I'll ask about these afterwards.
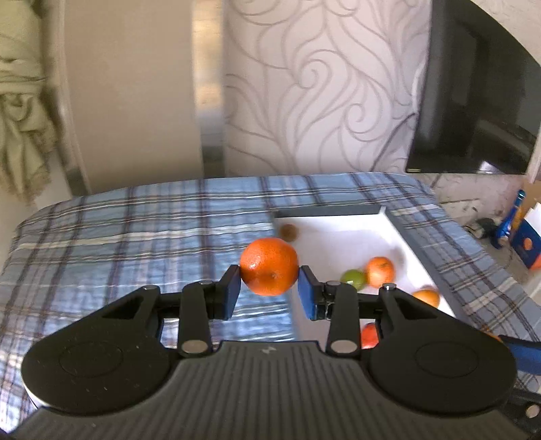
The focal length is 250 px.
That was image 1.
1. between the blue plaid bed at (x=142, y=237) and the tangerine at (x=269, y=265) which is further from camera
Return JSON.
{"estimate": "blue plaid bed"}
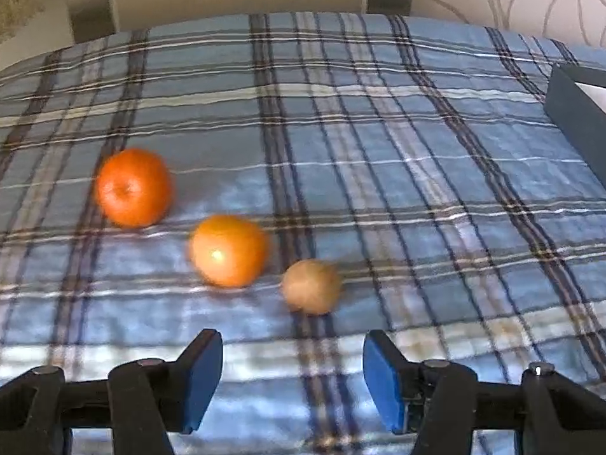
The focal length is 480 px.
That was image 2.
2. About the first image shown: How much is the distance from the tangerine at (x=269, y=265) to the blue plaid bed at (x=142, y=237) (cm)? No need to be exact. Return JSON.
{"estimate_cm": 27}
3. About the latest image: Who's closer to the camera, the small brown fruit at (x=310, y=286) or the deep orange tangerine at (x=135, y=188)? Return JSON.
{"estimate": "small brown fruit"}
